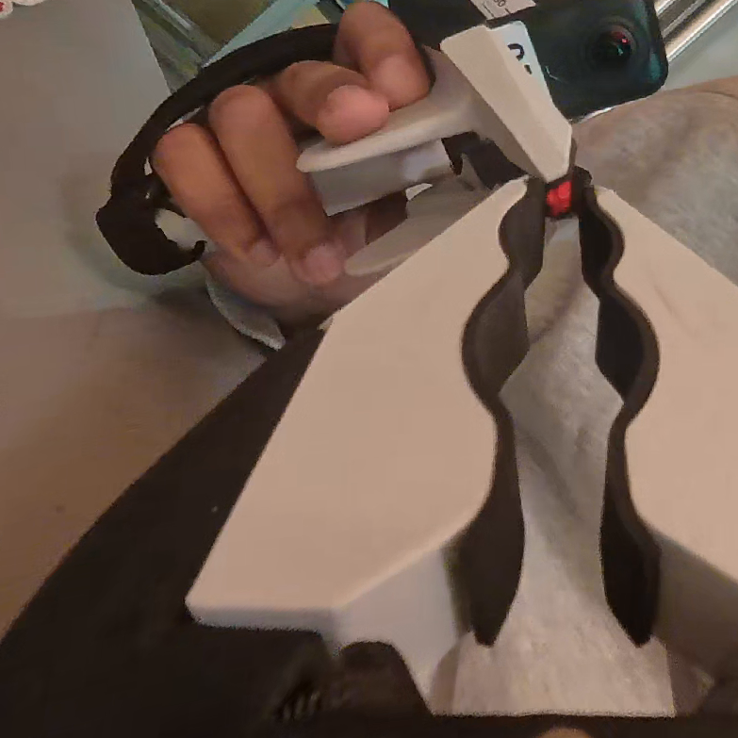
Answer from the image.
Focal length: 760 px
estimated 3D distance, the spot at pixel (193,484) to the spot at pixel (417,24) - 16.7 centimetres
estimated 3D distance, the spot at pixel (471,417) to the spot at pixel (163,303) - 22.2 centimetres
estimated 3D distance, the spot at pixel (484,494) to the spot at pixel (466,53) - 13.4 centimetres
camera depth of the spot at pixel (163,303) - 29.0 centimetres
